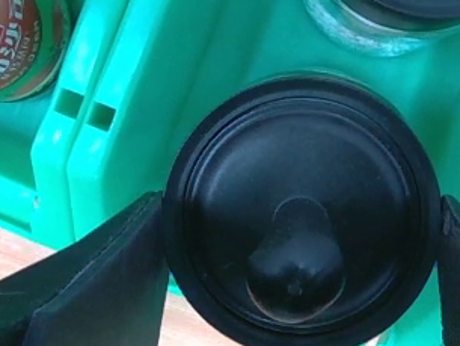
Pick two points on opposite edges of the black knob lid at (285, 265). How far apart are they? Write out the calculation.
Physical size ≈ 1.6 cm
Edges: (246, 280), (339, 245)
Apparent size = √((339 − 246)² + (280 − 245)²) = 99 px
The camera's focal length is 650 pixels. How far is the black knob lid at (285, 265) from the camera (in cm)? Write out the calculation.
Distance = focal length × physical size / apparent size = 650 × 1.6 / 99 = 10.5 cm
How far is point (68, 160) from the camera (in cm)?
17.6
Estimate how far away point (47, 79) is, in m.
0.233
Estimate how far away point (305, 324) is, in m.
0.139
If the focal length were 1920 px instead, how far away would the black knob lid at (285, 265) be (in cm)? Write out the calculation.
Distance = focal length × physical size / apparent size = 1920 × 1.6 / 99 = 31.0 cm
